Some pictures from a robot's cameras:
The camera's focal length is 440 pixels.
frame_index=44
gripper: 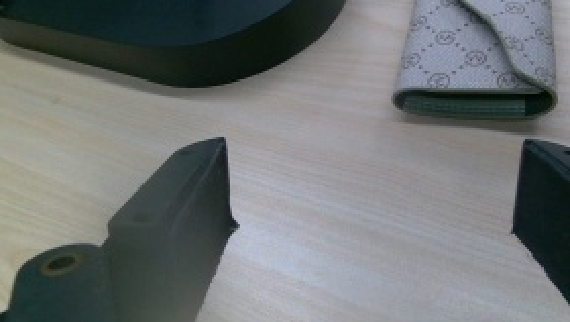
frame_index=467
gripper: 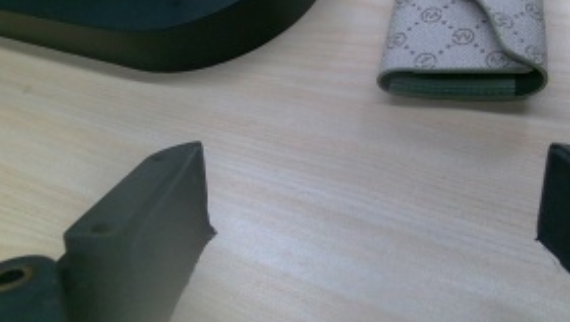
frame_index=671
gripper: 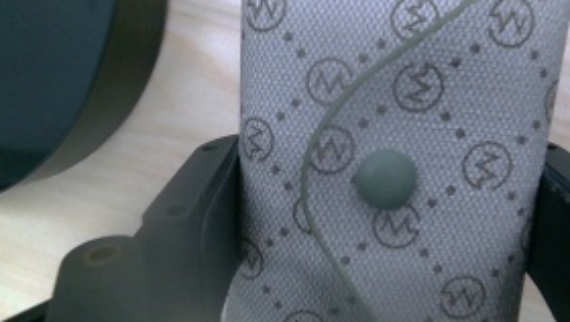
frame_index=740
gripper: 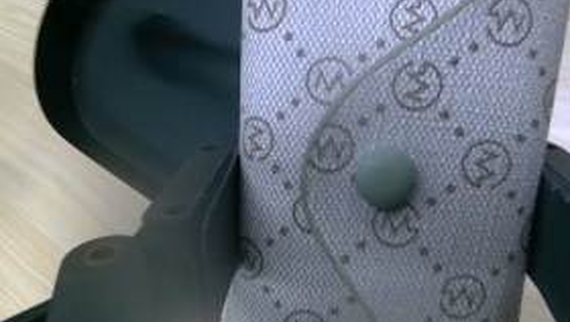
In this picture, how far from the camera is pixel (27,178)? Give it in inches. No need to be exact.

13

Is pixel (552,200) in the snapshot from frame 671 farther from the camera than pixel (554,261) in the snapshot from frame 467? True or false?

false

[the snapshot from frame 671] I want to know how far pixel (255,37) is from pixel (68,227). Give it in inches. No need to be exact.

5

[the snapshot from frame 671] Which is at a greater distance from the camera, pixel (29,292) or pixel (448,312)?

pixel (29,292)

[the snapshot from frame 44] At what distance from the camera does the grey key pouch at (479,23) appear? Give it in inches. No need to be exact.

7

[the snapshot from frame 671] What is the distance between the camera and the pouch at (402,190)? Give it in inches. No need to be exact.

3

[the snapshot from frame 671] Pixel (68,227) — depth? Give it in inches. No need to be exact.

7

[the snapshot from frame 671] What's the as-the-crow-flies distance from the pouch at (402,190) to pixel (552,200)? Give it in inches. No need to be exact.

1

